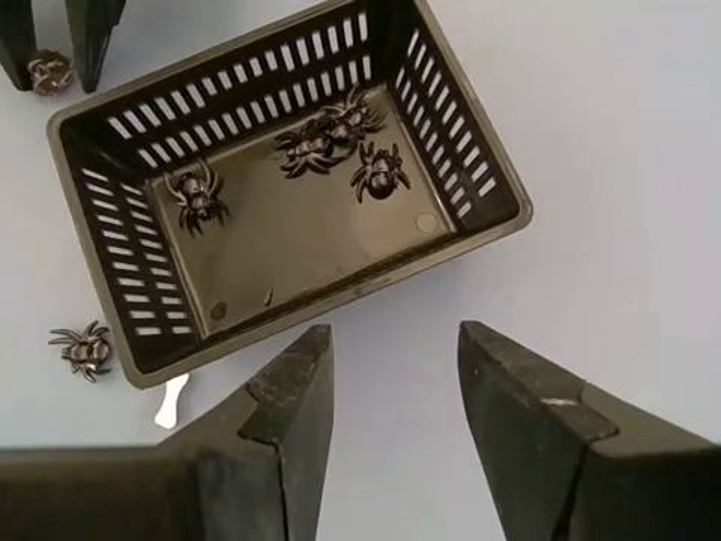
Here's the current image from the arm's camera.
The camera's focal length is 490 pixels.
(1) please estimate depth for pixel (203, 418)
(in millimeters) A rough figure will do. Answer in JSON.
Solution: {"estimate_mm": 65}
(2) how far apart the dark plastic spider seen at (83, 349) and pixel (362, 35)
(in millimeters) A rough figure will do. Answer in JSON.
Solution: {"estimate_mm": 188}
(3) Estimate depth: the dark plastic spider seen at (83, 349). (in millimeters) A rough figure will do. Answer in JSON.
Solution: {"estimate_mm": 221}
(4) So how far away from us is pixel (277, 286) in this picture in millimeters? A rough figure will do. Answer in JSON.
Solution: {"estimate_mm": 225}
(5) Which object lies further away from the lens, pixel (292, 445) or pixel (434, 277)? Answer in JSON.
Solution: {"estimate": "pixel (434, 277)"}
